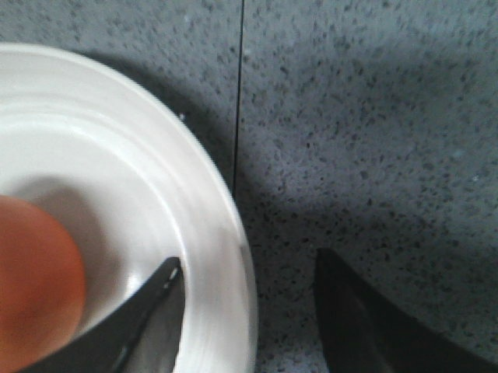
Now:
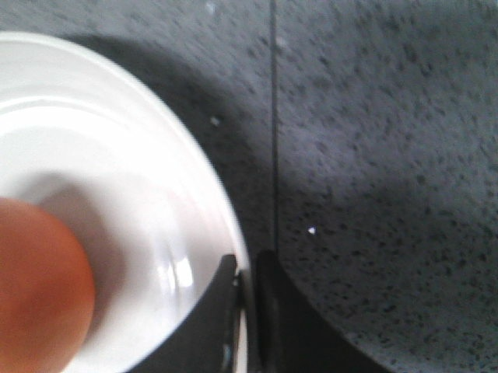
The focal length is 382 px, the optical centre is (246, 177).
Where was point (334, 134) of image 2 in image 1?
[290, 133]
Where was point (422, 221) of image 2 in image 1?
[365, 213]
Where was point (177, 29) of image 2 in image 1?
[155, 34]
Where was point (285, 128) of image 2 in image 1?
[247, 126]
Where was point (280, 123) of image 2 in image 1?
[242, 121]
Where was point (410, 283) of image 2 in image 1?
[353, 268]
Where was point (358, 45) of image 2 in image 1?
[313, 57]
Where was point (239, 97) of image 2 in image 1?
[207, 97]
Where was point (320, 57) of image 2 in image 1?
[281, 67]
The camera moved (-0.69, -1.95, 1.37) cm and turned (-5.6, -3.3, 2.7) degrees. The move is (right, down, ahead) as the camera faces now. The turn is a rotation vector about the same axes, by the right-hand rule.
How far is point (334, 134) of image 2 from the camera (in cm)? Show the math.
Match in image 1: (290, 133)
Lens distortion: small
With the camera's turn undone = (290, 133) rotated by (5.6, 3.3, -2.7) degrees = (310, 91)
Shift in y = 91 - 134 = -43 px
Pixels from centre = 91 - 177 = -86 px
Depth = (focal length * move down - pixels from centre * move ahead) / shift = (382 * (-1.95) - (-86) * 1.37) / (-43) = (-744.9 - (-117.82)) / (-43) = -627.08 / (-43) = 14.6 cm
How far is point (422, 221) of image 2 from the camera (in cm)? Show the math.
Match in image 1: (365, 213)
Lens distortion: small
With the camera's turn undone = (365, 213) rotated by (5.6, 3.3, -2.7) degrees = (390, 170)
Shift in y = 170 - 221 = -51 px
Pixels from centre = 170 - 177 = -7 px
Depth = (focal length * move down - pixels from centre * move ahead) / shift = (382 * (-1.95) - (-7) * 1.37) / (-51) = (-744.9 - (-9.59)) / (-51) = -735.31 / (-51) = 14.4 cm
